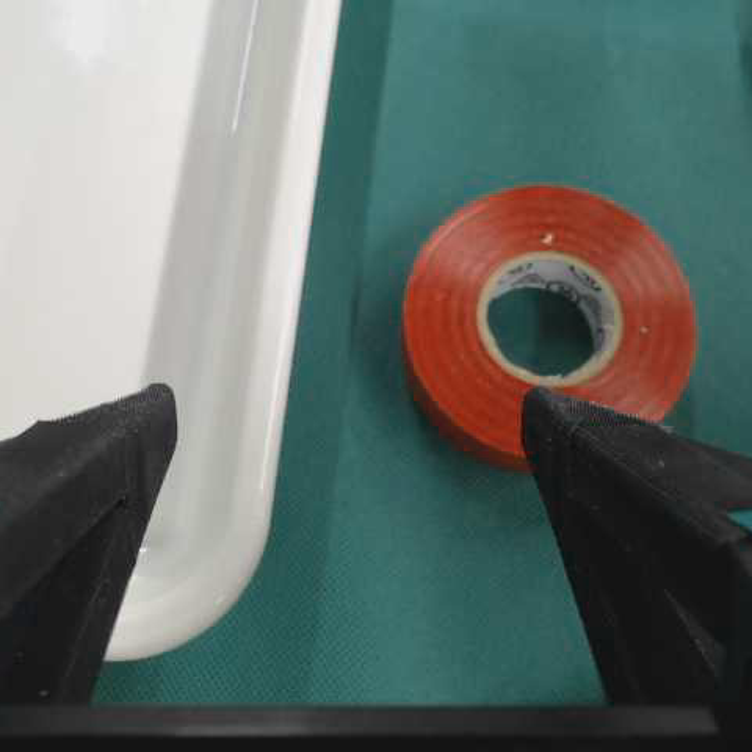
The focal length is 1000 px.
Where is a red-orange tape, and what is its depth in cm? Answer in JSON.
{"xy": [566, 242], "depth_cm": 25.7}
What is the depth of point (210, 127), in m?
0.284
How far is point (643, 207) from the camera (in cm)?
28.2
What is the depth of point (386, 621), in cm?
24.5
